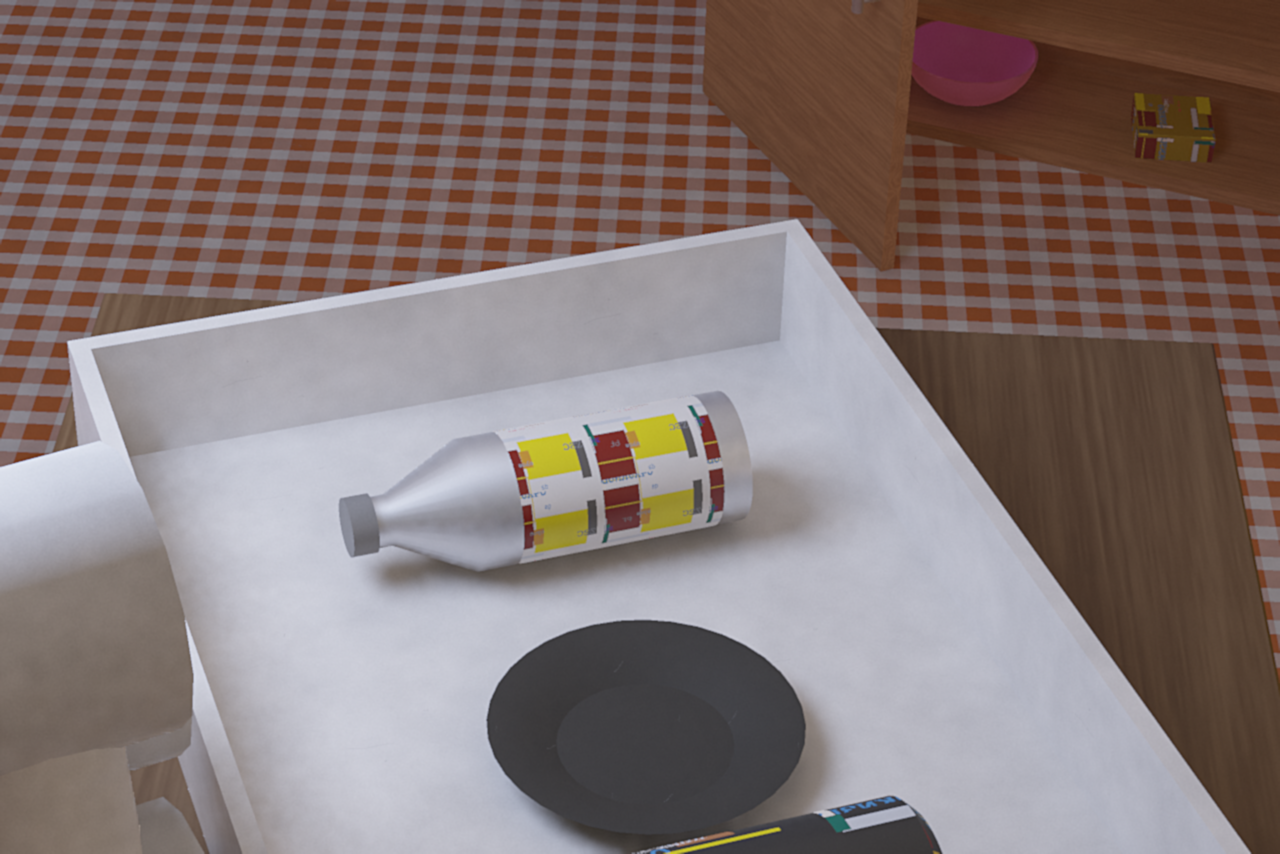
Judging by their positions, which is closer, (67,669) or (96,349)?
(67,669)

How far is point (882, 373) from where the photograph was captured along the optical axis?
1.55 meters

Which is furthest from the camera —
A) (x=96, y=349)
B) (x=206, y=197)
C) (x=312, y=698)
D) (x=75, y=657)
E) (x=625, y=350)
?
(x=206, y=197)

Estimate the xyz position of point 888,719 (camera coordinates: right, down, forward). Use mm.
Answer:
(118, 139, 1439)

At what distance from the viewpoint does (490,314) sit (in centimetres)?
161.4

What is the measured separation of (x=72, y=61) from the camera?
3141 mm

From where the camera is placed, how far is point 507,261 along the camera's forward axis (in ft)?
9.38

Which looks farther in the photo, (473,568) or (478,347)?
(478,347)

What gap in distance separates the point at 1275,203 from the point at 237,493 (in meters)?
1.64

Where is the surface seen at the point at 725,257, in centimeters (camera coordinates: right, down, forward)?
(4.6, -9.2, 164.4)

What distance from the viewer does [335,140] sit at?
119.22 inches

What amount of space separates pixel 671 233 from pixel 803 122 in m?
0.17

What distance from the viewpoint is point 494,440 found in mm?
1497

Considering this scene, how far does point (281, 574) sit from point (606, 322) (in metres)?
0.24

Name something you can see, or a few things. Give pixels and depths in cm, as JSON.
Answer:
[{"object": "bottle", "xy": [564, 486], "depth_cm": 148.8}]

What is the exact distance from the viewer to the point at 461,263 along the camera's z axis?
2855 millimetres

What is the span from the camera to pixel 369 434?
5.282 ft

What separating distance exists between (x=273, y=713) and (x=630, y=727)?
169 mm
